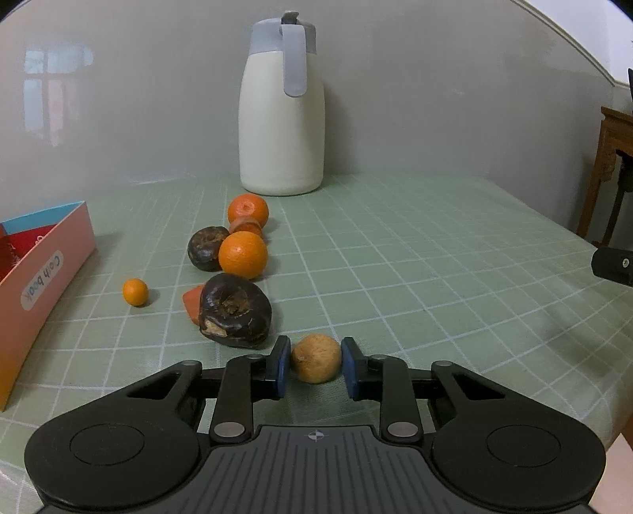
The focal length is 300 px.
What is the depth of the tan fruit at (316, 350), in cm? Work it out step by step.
True size ≈ 2.4 cm
Edges: (316, 333), (316, 383)
Apparent size = 383 − 333 = 50 px
Depth = focal length × true size / apparent size = 300 × 2.4 / 50 = 14.4 cm
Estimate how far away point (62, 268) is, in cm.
19.3
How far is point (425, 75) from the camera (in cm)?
43.9
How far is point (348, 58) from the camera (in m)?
0.404
